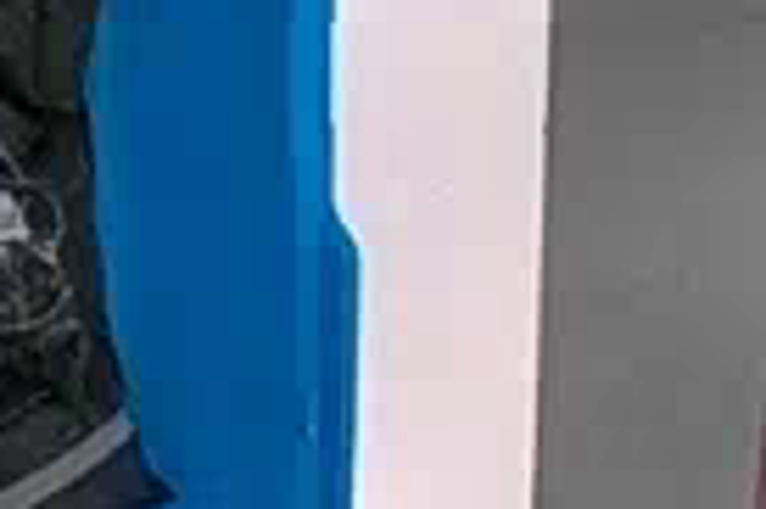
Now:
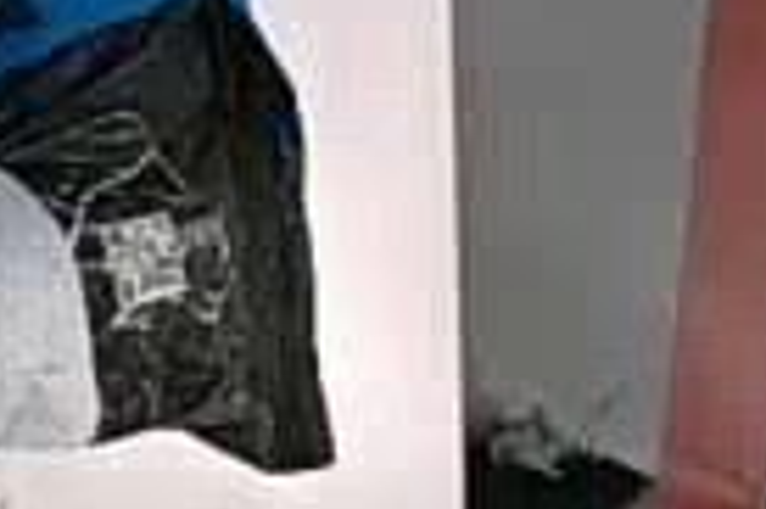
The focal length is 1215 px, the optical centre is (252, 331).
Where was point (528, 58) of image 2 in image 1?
[585, 467]
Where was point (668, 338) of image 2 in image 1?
out of view
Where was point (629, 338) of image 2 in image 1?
out of view
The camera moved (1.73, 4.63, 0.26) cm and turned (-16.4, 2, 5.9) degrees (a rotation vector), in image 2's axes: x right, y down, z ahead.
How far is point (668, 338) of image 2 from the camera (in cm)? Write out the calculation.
Match in image 1: out of view, so can't triangulate
Estimated depth ≈ 282.2 cm
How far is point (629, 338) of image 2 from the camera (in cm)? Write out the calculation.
Match in image 1: out of view, so can't triangulate
Estimated depth ≈ 267.3 cm
